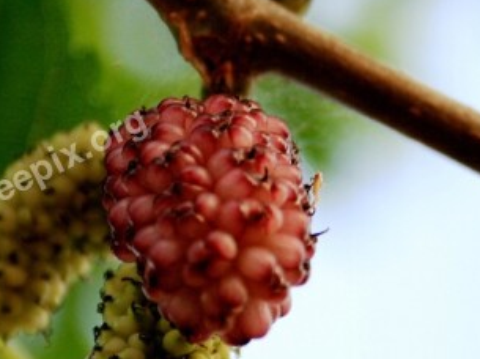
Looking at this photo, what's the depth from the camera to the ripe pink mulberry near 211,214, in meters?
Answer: 0.143 meters
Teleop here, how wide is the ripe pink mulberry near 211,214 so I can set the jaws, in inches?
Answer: 0.6 inches
